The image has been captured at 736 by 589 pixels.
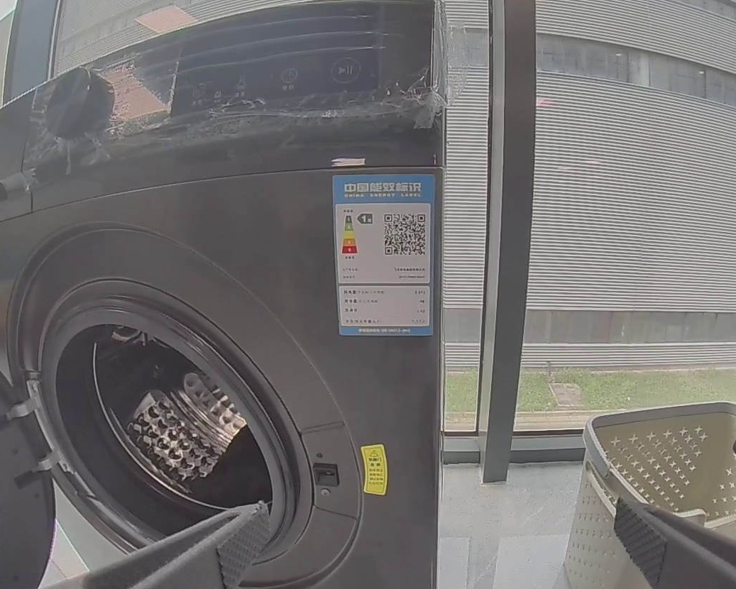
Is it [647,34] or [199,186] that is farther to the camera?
[647,34]

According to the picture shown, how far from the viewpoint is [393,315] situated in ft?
0.841

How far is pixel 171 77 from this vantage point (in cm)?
24.1

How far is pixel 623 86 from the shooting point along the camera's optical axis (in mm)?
713

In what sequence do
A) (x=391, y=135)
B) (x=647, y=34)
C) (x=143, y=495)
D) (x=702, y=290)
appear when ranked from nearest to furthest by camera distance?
(x=391, y=135), (x=143, y=495), (x=647, y=34), (x=702, y=290)

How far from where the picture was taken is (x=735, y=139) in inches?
26.15

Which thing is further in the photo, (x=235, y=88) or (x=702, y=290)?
(x=702, y=290)

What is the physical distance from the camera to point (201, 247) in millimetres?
271

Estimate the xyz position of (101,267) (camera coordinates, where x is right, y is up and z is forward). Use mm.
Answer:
(-241, 27, 302)

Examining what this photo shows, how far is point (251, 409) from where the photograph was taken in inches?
12.01

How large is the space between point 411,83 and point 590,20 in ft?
2.912

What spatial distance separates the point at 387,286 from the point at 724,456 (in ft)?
2.623

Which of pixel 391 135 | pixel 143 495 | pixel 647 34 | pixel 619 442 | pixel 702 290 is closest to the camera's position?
pixel 391 135

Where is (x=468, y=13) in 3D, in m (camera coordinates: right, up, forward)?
(0.213, 0.686, 0.748)

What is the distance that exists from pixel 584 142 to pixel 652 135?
197 millimetres

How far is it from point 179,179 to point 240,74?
86 mm

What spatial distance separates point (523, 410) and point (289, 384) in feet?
2.893

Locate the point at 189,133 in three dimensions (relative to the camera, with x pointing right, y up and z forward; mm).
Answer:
(-128, 113, 243)

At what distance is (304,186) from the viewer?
0.245 metres

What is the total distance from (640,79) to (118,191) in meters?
1.072

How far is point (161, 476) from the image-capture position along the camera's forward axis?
47.1cm

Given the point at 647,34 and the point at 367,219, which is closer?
the point at 367,219

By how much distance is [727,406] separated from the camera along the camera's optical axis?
48.7cm
